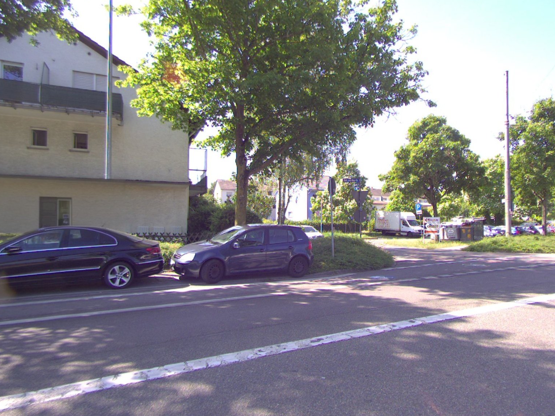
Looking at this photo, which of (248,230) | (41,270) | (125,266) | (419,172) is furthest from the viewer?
(419,172)

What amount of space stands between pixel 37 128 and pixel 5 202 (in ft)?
15.1

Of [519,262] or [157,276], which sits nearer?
[157,276]

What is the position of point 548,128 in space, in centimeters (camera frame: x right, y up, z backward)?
(1822, 510, -2348)

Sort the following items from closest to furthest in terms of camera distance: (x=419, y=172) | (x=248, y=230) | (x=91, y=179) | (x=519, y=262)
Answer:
(x=248, y=230), (x=519, y=262), (x=91, y=179), (x=419, y=172)

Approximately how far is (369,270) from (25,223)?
15.1 meters

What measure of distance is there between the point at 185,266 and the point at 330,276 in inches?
156

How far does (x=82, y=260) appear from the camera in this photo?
26.6ft

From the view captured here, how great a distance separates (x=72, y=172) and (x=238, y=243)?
37.1 feet

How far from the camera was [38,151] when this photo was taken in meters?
16.4

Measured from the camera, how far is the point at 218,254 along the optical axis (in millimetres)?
9509

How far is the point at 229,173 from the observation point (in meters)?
14.5

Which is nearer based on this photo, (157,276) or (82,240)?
(82,240)

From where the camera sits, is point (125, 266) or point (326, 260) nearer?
point (125, 266)

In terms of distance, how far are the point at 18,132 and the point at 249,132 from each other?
10.6 meters

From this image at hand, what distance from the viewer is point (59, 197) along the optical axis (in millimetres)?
16670

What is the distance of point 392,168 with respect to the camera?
29140 mm

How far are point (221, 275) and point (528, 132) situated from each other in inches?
881

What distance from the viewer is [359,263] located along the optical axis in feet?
39.6

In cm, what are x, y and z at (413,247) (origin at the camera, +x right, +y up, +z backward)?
(808, -226, -2091)

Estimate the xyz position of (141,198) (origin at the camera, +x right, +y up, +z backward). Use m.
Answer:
(-6.64, 0.43, -17.87)

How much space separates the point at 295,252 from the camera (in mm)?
10514

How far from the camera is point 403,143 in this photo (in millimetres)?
28489
